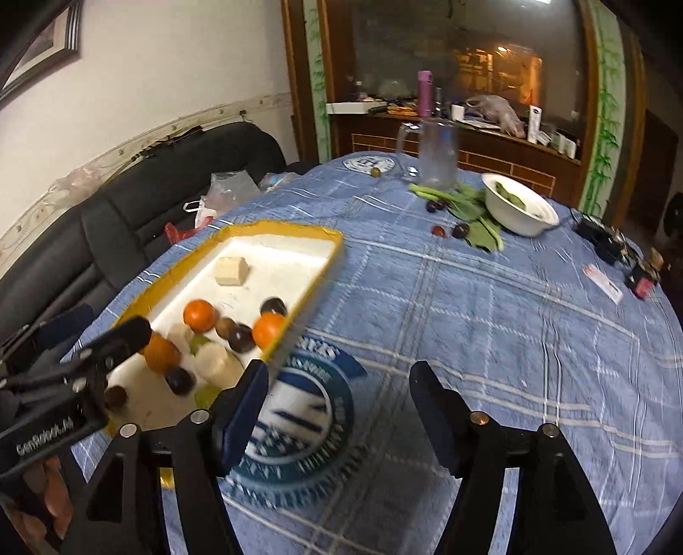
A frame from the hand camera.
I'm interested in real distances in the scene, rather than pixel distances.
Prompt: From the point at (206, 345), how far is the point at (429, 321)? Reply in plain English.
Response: The distance from the point at (206, 345) to the point at (429, 321) is 0.206 m.

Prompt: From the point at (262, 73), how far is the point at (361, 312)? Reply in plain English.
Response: The distance from the point at (262, 73) to the point at (361, 312) is 1.681 m.

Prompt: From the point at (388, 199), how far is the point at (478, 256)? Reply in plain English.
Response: The distance from the point at (388, 199) to the point at (478, 256) is 0.213 m.

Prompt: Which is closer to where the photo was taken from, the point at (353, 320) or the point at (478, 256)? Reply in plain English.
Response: Of the two, the point at (353, 320) and the point at (478, 256), the one nearest the camera is the point at (353, 320).

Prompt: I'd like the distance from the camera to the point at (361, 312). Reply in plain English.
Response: The point at (361, 312) lies at roughly 0.257 m from the camera.

